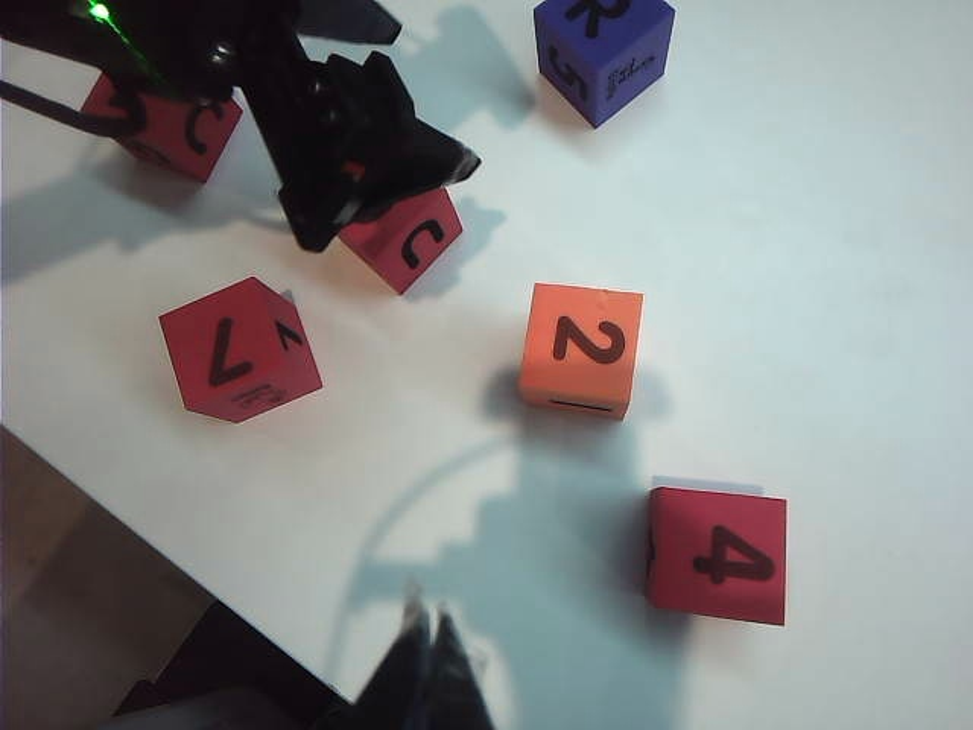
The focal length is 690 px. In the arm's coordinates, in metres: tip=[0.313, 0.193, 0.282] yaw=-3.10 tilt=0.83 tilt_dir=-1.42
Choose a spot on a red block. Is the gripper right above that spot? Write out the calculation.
Red block: at (240, 358)
Going straight down, the gripper lands at: (539, 580)
Gap right in the image ≈ -0.138 m
Gap up in the image ≈ 0.099 m
Image right, in the arm's axes = (cos(yaw), sin(yaw)) = (cos(-3.10), sin(-3.10)) = (-0.999, -0.042)
Image up, in the arm's axes = (-sin(yaw), cos(yaw)) = (0.042, -0.999)
Move = gap right · image right + gap up · image up = -0.138 · (-0.999, -0.042) + 0.099 · (0.042, -0.999) = (0.142, -0.093) m
Target = tip + move = (0.313, 0.193) + (0.142, -0.093) = (0.455, 0.100) m
Length of the move = √(0.142² + (-0.093)²) = 0.170 m
Lined up (within 0.02 m)? 0.170 ≥ 0.02, so no
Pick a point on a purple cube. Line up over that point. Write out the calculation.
Purple cube: at (602, 52)
Going straight down, the gripper lands at: (539, 580)
Gap right in the image ≈ 0.033 m
Gap up in the image ≈ 0.250 m
Image right, in the arm's axes = (cos(yaw), sin(yaw)) = (cos(-3.10), sin(-3.10)) = (-0.999, -0.042)
Image up, in the arm's axes = (-sin(yaw), cos(yaw)) = (0.042, -0.999)
Move = gap right · image right + gap up · image up = 0.033 · (-0.999, -0.042) + 0.250 · (0.042, -0.999) = (-0.022, -0.251) m
Target = tip + move = (0.313, 0.193) + (-0.022, -0.251) = (0.291, -0.058) m
Length of the move = √((-0.022)² + (-0.251)²) = 0.252 m
Already lined up (within 0.02 m)? 0.252 ≥ 0.02, so no
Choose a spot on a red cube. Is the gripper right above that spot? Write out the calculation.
Red cube: at (184, 137)
Going straight down, the gripper lands at: (539, 580)
Gap right in the image ≈ -0.193 m
Gap up in the image ≈ 0.228 m
Image right, in the arm's axes = (cos(yaw), sin(yaw)) = (cos(-3.10), sin(-3.10)) = (-0.999, -0.042)
Image up, in the arm's axes = (-sin(yaw), cos(yaw)) = (0.042, -0.999)
Move = gap right · image right + gap up · image up = -0.193 · (-0.999, -0.042) + 0.228 · (0.042, -0.999) = (0.202, -0.220) m
Target = tip + move = (0.313, 0.193) + (0.202, -0.220) = (0.515, -0.027) m
Length of the move = √(0.202² + (-0.220)²) = 0.299 m
Lined up (within 0.02 m)? 0.299 ≥ 0.02, so no
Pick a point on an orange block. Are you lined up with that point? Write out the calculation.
Orange block: at (583, 330)
Going straight down, the gripper lands at: (539, 580)
Gap right in the image ≈ 0.023 m
Gap up in the image ≈ 0.109 m
Image right, in the arm's axes = (cos(yaw), sin(yaw)) = (cos(-3.10), sin(-3.10)) = (-0.999, -0.042)
Image up, in the arm's axes = (-sin(yaw), cos(yaw)) = (0.042, -0.999)
Move = gap right · image right + gap up · image up = 0.023 · (-0.999, -0.042) + 0.109 · (0.042, -0.999) = (-0.018, -0.110) m
Target = tip + move = (0.313, 0.193) + (-0.018, -0.110) = (0.295, 0.083) m
Length of the move = √((-0.018)² + (-0.110)²) = 0.111 m
Lined up (within 0.02 m)? 0.111 ≥ 0.02, so no
